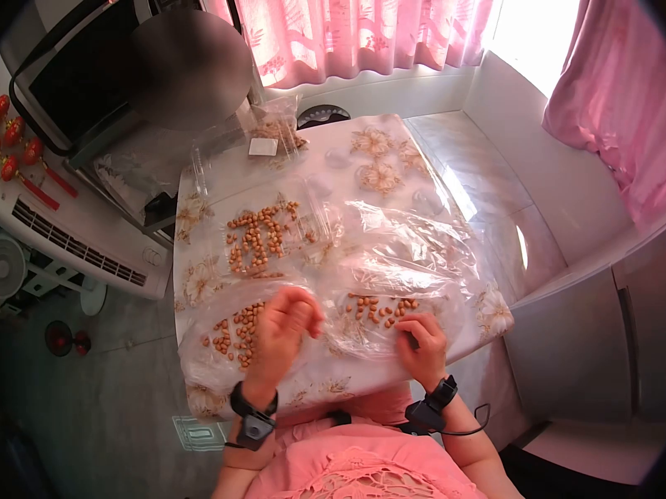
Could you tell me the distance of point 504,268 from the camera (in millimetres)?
984

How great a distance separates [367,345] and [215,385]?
28.1 centimetres

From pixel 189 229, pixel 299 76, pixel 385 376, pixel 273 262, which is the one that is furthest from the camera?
pixel 299 76

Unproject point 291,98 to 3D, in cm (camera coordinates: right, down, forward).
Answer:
(-9.7, -35.5, 52.0)

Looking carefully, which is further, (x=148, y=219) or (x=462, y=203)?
(x=462, y=203)

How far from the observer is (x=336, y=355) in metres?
0.409

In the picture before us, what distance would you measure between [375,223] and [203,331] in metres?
0.349

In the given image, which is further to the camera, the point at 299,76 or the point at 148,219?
the point at 299,76

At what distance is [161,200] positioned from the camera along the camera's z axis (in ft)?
2.257

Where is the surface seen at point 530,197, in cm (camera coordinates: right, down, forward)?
(110.2, -28.6, 108.7)

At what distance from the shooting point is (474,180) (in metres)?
1.167

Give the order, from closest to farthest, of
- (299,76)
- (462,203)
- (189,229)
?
(189,229) → (299,76) → (462,203)

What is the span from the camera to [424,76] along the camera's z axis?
1015 mm

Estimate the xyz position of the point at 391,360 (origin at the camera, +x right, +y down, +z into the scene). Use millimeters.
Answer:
(99, 190, 401)

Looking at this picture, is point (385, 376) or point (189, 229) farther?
point (189, 229)

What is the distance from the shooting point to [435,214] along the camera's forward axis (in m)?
0.489

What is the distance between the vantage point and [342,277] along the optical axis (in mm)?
380

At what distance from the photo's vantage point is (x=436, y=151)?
4.083 ft

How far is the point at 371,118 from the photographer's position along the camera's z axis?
608 mm

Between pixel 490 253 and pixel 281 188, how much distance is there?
0.966 m

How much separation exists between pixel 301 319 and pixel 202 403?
1.075ft

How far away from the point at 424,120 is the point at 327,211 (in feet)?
4.133

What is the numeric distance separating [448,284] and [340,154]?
0.380 metres
